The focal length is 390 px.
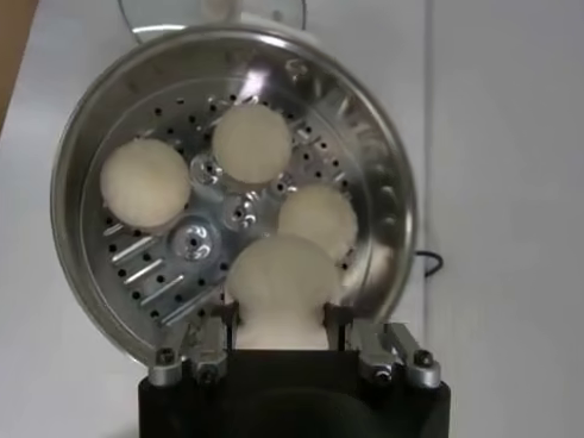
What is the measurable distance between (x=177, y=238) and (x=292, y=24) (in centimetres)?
41.6

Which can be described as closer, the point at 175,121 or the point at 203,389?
the point at 203,389

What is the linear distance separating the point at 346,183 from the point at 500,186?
1.247ft

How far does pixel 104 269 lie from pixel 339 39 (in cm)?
50.6

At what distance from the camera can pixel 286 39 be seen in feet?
1.154

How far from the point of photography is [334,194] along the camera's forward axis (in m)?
0.354

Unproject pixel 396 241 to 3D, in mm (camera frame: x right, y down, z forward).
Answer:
(90, 19, 346)

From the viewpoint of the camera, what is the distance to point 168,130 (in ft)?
1.208

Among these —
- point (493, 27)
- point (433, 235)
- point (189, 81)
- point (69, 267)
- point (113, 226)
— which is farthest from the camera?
point (493, 27)

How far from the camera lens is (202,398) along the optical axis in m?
0.133

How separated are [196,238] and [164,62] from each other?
0.517 ft

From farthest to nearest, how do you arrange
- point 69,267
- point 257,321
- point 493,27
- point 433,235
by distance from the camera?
1. point 493,27
2. point 433,235
3. point 69,267
4. point 257,321

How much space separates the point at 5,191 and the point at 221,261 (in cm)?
29.8

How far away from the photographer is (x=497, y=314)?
604mm

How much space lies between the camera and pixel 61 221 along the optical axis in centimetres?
26.7

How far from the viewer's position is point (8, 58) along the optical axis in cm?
113.3

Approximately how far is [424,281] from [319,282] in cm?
39.3

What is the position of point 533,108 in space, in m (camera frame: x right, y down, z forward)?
(0.417, -0.191, 0.706)

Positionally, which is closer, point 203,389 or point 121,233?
point 203,389

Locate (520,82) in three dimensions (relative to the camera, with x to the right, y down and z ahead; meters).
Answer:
(0.394, -0.236, 0.703)

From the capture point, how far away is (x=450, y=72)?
657 millimetres

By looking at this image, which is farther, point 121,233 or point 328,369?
point 121,233

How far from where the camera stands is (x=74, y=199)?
0.293m
